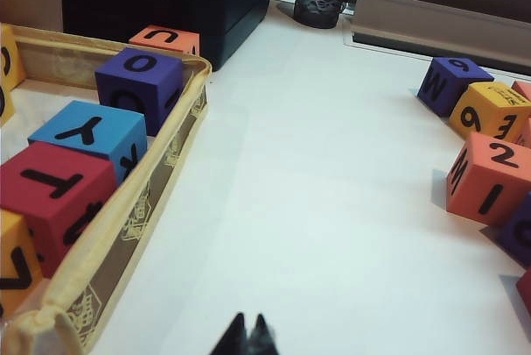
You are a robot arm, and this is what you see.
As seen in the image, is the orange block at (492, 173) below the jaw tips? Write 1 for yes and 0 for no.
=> 0
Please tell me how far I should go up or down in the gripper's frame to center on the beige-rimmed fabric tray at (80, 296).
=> 6.0 centimeters down
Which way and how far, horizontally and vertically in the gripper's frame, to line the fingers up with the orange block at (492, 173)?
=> 15.8 centimeters to the right; 6.5 centimeters down
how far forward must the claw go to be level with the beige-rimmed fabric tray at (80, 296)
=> roughly 6.6 centimeters
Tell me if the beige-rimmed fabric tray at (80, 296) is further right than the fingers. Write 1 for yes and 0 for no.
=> 0
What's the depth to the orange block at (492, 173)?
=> roughly 29.4 centimeters
